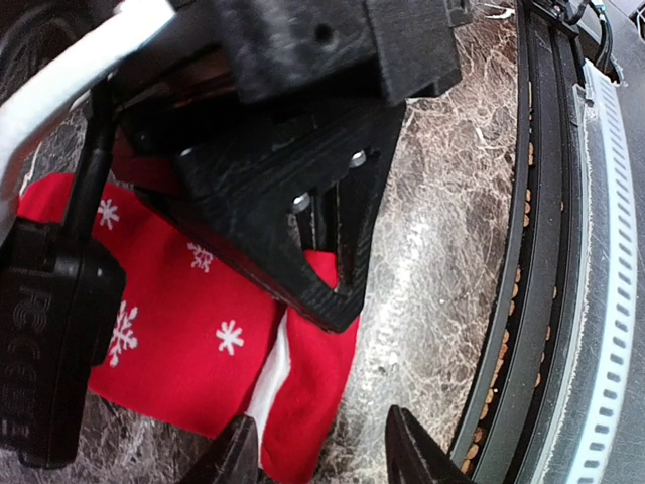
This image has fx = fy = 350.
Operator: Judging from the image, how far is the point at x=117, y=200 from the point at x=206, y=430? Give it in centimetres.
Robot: 9.4 centimetres
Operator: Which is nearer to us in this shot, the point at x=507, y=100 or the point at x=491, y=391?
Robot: the point at x=491, y=391
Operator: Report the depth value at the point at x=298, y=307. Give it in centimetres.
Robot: 9.9 centimetres
